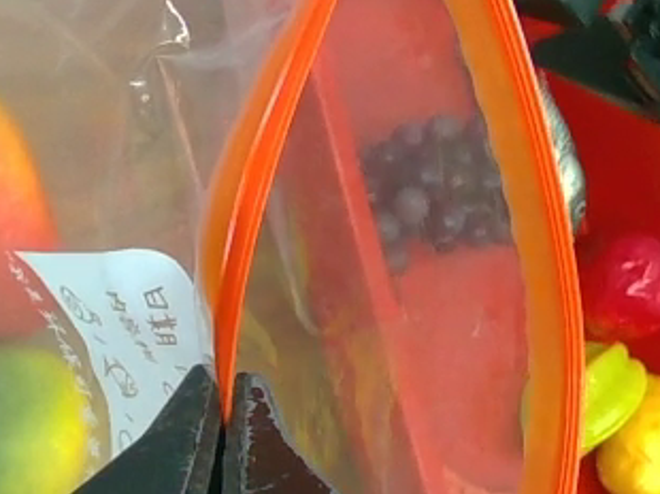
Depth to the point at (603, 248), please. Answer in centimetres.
Approximately 55.5 centimetres.
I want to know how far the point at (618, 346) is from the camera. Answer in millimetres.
I'd say 544 millimetres.
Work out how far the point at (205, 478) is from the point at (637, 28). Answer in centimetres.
The distance is about 29.3 centimetres.
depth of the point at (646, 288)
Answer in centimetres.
The point at (646, 288) sits about 53.5 centimetres away.
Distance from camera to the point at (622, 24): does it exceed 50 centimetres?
No.
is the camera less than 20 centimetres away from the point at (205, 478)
Yes.
